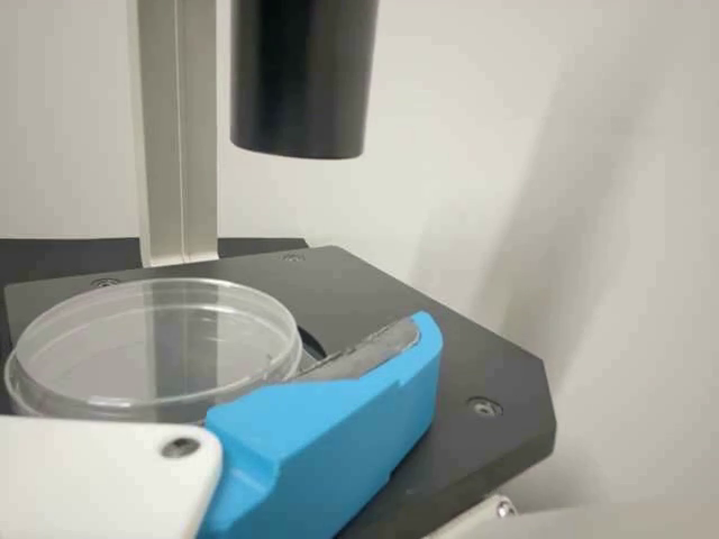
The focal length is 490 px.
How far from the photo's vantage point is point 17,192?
26.32 inches

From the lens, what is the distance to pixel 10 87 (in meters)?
0.606
